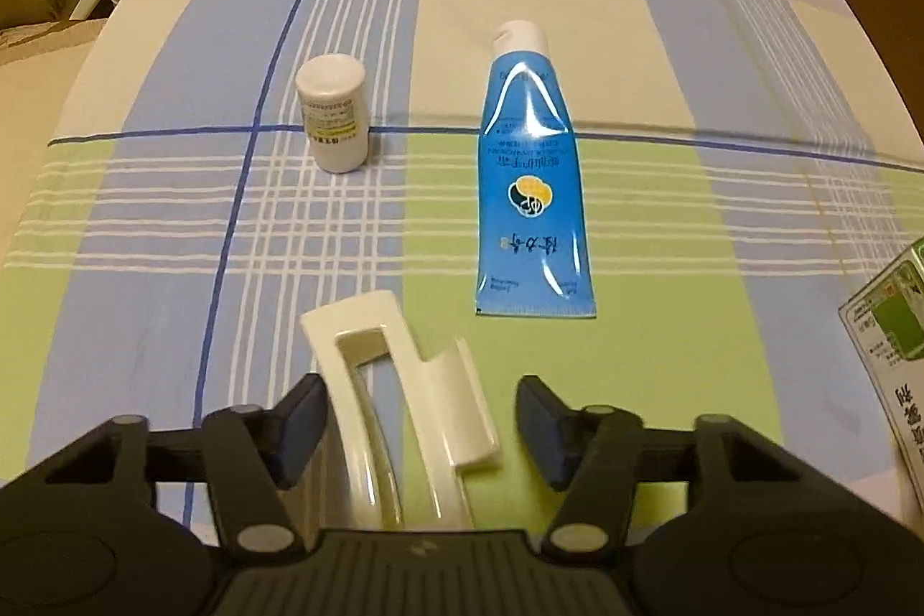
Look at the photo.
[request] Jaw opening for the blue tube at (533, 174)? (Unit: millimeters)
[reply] 44
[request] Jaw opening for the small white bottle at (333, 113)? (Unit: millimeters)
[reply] 27
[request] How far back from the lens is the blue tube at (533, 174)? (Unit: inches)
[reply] 8.5
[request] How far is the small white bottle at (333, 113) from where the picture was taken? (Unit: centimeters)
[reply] 19.9
